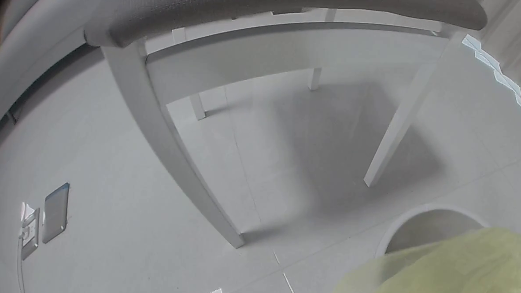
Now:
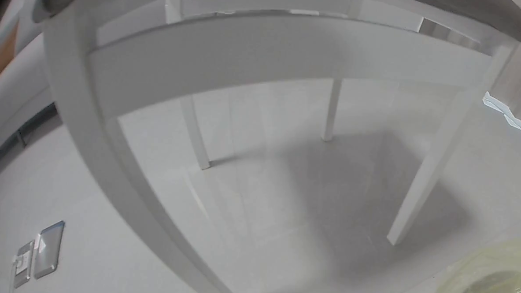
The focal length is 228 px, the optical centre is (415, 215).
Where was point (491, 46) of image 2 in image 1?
[449, 32]
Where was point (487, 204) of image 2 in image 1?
[459, 156]
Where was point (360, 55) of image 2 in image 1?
[336, 50]
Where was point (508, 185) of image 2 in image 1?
[482, 140]
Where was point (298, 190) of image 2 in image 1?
[286, 136]
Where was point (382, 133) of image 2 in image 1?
[366, 83]
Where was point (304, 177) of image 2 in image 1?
[292, 124]
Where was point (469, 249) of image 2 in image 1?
[436, 194]
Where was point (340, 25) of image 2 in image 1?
[321, 33]
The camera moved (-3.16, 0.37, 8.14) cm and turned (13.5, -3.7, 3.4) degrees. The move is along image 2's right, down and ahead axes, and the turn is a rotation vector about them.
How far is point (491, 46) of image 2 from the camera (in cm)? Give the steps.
Same point in image 1: (449, 32)
Lens distortion: too large to triangulate
Estimated depth ≈ 19.9 cm
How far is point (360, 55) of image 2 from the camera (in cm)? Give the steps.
Same point in image 1: (336, 50)
Lens distortion: too large to triangulate
Estimated depth ≈ 13.3 cm
